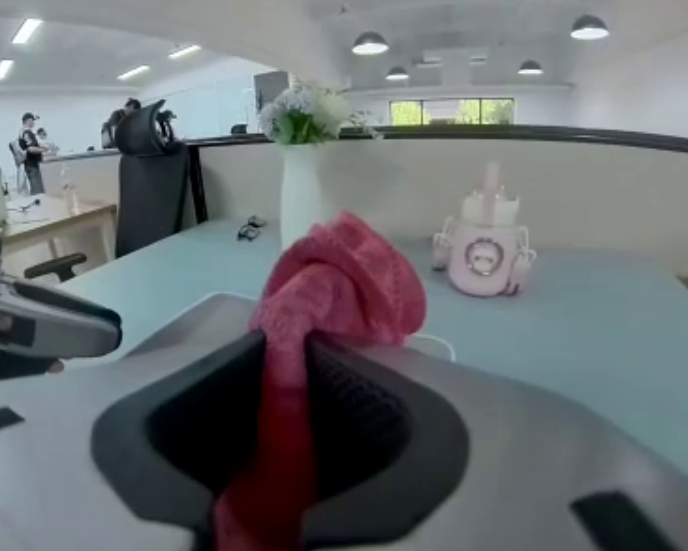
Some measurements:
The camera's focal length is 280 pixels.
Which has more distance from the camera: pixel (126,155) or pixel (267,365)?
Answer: pixel (126,155)
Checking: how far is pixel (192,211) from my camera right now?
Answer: 847 mm
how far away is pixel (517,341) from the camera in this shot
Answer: 372 mm
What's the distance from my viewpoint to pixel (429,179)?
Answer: 609 mm
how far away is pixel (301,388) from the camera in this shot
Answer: 109 mm
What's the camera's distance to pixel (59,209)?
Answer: 912 mm
